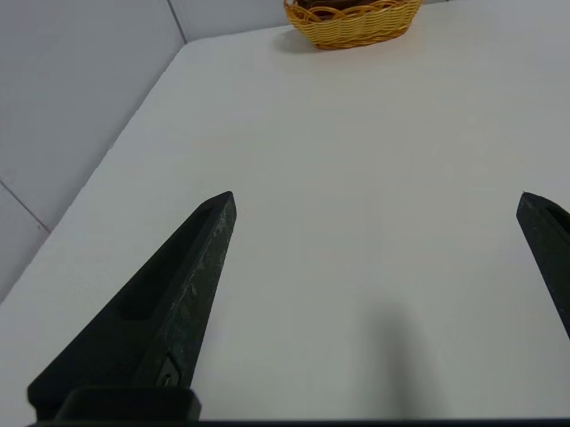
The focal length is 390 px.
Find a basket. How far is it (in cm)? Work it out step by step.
Pixel: (359, 26)
Opposite edges: (290, 22), (410, 22)
Size in the image = 410 - 290 = 120 px
True size ~ 14.5 cm
Depth = focal length * true size / size in the image = 390 * 14.5 / 120 = 47.1 cm
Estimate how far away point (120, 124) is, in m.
0.424
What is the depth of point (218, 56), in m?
0.528
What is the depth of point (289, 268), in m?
0.250
